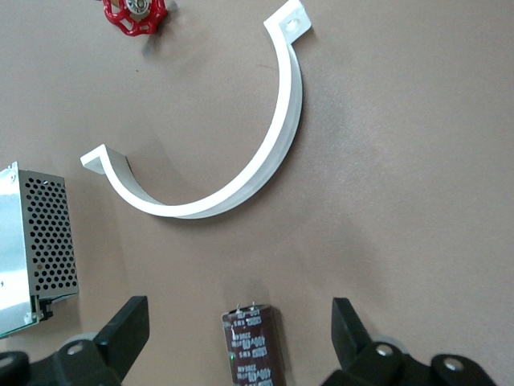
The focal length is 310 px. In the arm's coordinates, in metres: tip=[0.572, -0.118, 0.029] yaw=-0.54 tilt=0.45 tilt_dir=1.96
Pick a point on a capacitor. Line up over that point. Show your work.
Capacitor: at (255, 361)
Spot straight below the gripper: (246, 311)
Offset right in the picture ≈ 0.006 m
Offset up in the picture ≈ -0.026 m
Picture right, in the arm's axes = (cos(yaw), sin(yaw)) = (cos(-0.54), sin(-0.54)) = (0.858, -0.514)
Picture up, in the arm's axes = (-sin(yaw), cos(yaw)) = (0.514, 0.858)
Move = offset right · picture right + offset up · picture up = 0.006 · (0.858, -0.514) + (-0.026) · (0.514, 0.858) = (-0.008, -0.025) m
Target = tip + move = (0.572, -0.118) + (-0.008, -0.025) = (0.564, -0.143) m
Length of the move = √((-0.008)² + (-0.025)²) = 0.026 m
Lined up before moving (within 0.02 m)? 0.026 ≥ 0.02, so no
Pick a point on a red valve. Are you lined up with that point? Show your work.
Red valve: at (138, 16)
Spot straight below the gripper: (246, 311)
Offset right in the picture ≈ -0.091 m
Offset up in the picture ≈ 0.217 m
Picture right, in the arm's axes = (cos(yaw), sin(yaw)) = (cos(-0.54), sin(-0.54)) = (0.858, -0.514)
Picture up, in the arm's axes = (-sin(yaw), cos(yaw)) = (0.514, 0.858)
Move = offset right · picture right + offset up · picture up = -0.091 · (0.858, -0.514) + 0.217 · (0.514, 0.858) = (0.033, 0.233) m
Target = tip + move = (0.572, -0.118) + (0.033, 0.233) = (0.605, 0.115) m
Length of the move = √(0.033² + 0.233²) = 0.235 m
Lined up (within 0.02 m)? 0.235 ≥ 0.02, so no
